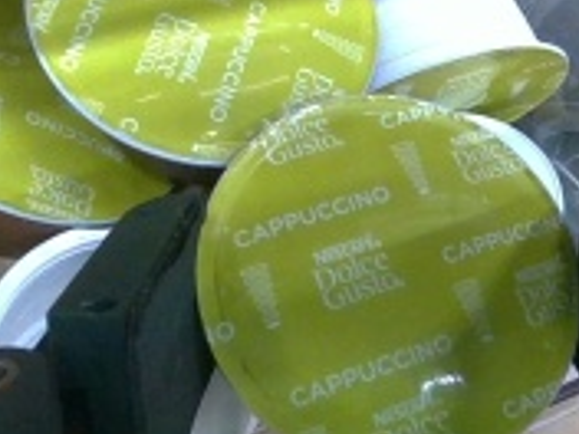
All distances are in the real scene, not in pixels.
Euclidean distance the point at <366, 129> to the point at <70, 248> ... 5.4 centimeters
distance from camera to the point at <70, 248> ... 11.8 centimeters
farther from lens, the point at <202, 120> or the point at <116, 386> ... the point at <202, 120>
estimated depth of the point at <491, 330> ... 8.7 centimeters
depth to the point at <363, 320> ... 8.5 centimeters
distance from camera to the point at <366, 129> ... 9.3 centimeters
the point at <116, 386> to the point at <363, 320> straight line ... 3.0 centimeters
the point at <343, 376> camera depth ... 8.3 centimeters
